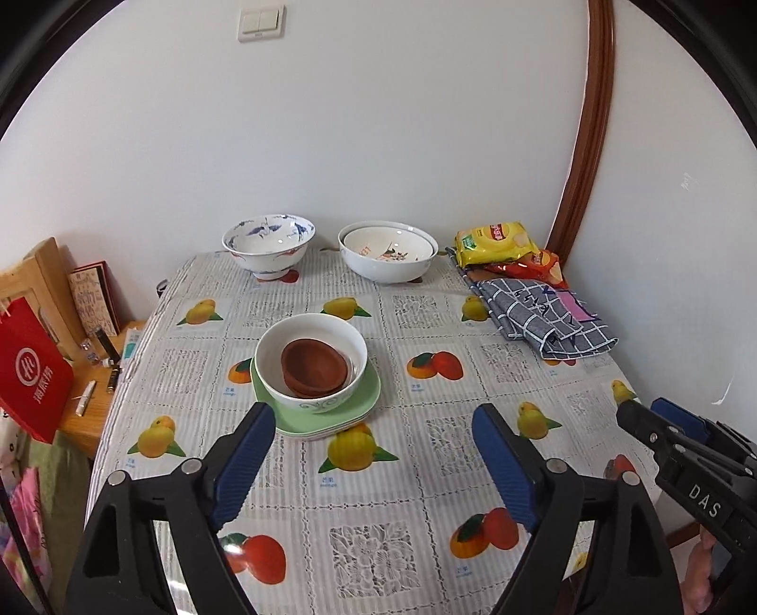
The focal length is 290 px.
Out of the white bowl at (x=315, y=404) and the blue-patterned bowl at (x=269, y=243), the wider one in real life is the blue-patterned bowl.
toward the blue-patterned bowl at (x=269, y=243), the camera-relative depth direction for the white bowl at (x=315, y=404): farther
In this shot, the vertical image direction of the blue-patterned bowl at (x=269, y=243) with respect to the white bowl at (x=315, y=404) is up.
